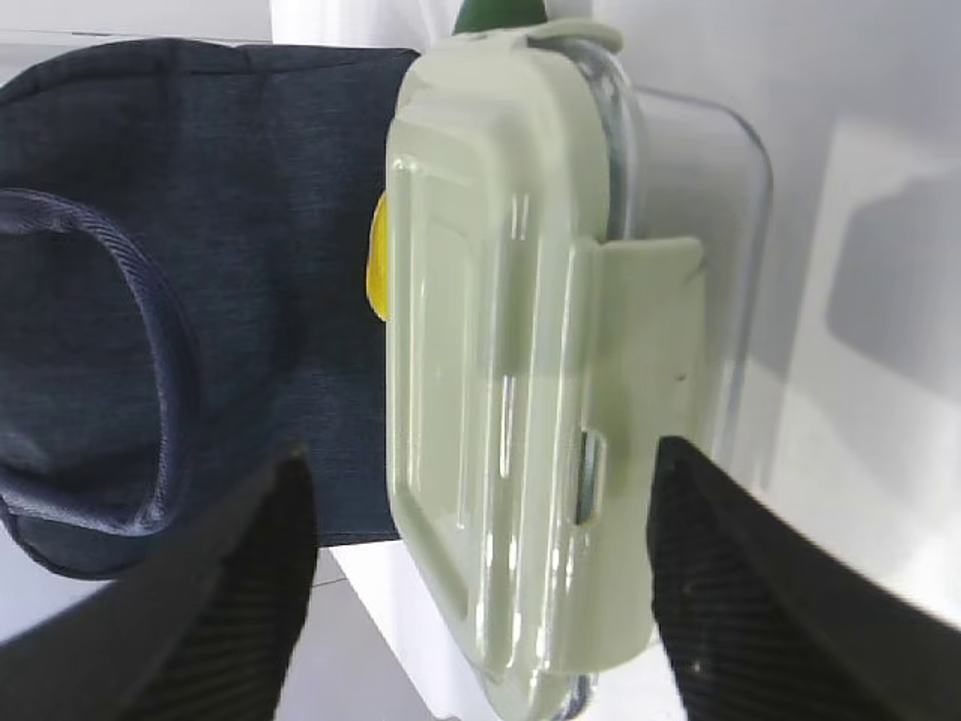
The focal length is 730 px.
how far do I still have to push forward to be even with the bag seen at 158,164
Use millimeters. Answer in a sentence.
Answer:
Projected onto the approach axis, the distance from the fingertips to the bag seen at 158,164 comes to 213 mm.
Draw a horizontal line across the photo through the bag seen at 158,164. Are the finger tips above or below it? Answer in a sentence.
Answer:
The finger tips appear below the bag seen at 158,164 in the photo.
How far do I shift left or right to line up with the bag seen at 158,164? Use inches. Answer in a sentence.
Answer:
The arm's lateral step to align the jaws with the bag seen at 158,164 is 5.0 in left.
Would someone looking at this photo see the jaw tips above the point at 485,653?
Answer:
Yes.
